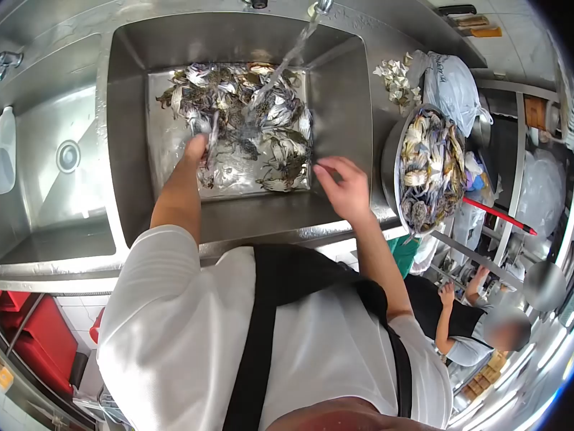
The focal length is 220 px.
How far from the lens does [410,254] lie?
54.87 inches

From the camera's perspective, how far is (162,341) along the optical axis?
0.123 m

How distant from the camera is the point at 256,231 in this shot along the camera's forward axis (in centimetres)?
92.0

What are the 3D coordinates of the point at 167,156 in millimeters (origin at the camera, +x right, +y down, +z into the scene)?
(-404, -203, 656)

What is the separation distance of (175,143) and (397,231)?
760 millimetres

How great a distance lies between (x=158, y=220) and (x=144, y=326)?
23.4cm

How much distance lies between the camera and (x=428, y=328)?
106.8 cm

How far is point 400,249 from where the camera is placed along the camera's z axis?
1.389 m

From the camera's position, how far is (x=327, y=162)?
0.391 metres

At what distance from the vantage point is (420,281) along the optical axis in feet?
4.321

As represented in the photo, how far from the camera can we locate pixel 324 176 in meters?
0.386

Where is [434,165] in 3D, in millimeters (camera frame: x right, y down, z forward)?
(329, -107, 399)

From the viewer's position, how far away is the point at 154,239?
25.1cm

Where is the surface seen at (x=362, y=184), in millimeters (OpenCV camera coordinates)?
(133, -54, 368)

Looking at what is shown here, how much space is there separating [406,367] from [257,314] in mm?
179
